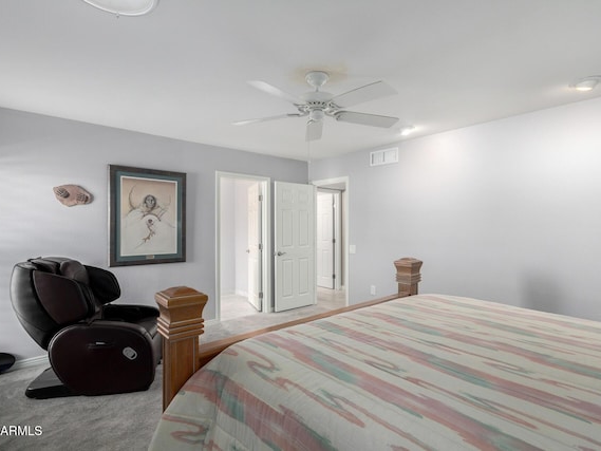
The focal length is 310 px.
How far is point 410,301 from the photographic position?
219 cm

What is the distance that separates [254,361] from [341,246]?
5.38 metres

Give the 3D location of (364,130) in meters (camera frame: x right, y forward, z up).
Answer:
(0.75, 3.58, 1.10)

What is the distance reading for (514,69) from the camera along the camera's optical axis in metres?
2.17

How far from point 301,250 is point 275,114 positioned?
2.48m

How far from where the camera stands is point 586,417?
85 cm

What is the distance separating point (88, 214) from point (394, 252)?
3.66 metres

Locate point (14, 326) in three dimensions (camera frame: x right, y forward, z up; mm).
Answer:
(-2731, 3014, -968)

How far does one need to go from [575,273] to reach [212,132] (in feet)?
12.9

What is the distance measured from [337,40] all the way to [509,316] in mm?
1936

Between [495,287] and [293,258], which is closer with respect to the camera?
[495,287]

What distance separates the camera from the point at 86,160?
11.0 ft

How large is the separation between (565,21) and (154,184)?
3.88 m

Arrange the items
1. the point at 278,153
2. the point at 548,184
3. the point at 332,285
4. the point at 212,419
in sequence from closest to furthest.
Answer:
the point at 212,419 → the point at 548,184 → the point at 278,153 → the point at 332,285

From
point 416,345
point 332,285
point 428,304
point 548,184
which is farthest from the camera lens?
point 332,285

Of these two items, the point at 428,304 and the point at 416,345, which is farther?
the point at 428,304

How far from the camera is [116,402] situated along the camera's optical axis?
2.37 m

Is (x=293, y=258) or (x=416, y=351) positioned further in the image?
(x=293, y=258)

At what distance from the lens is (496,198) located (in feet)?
10.7

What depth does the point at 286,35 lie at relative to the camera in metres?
1.80

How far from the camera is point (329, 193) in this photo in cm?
640

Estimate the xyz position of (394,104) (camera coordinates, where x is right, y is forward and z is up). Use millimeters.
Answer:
(851, 2799, 1098)

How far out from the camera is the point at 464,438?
77cm
